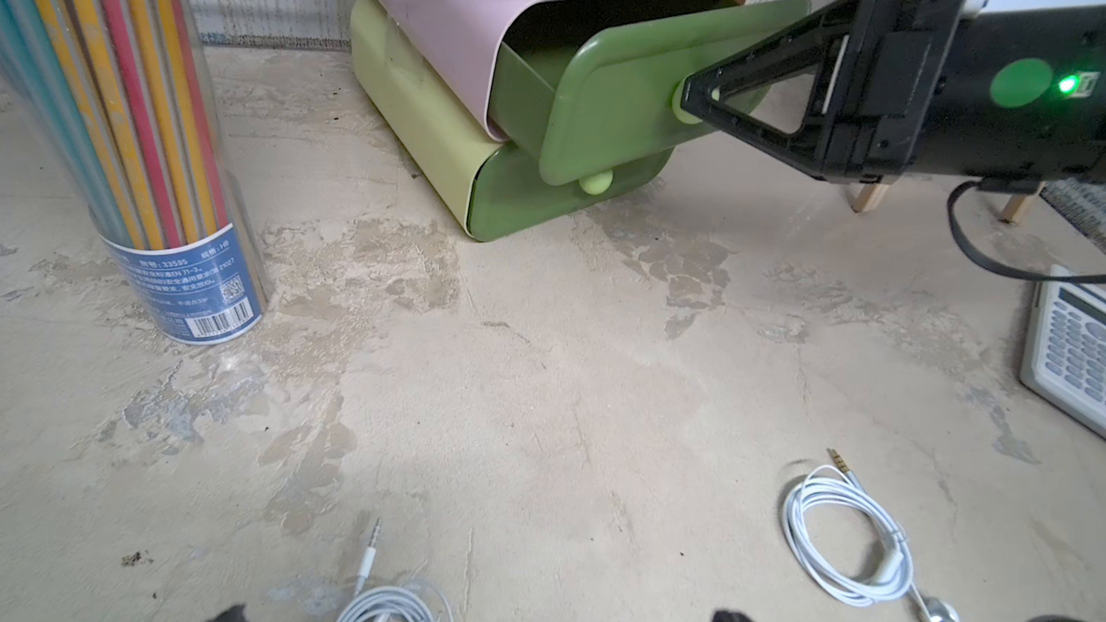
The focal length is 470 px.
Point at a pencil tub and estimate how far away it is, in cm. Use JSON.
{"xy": [87, 41], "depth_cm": 15.0}
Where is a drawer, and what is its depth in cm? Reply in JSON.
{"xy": [595, 62], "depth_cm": 21.7}
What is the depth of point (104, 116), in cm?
16.9
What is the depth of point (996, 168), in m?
0.19
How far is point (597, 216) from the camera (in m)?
0.39
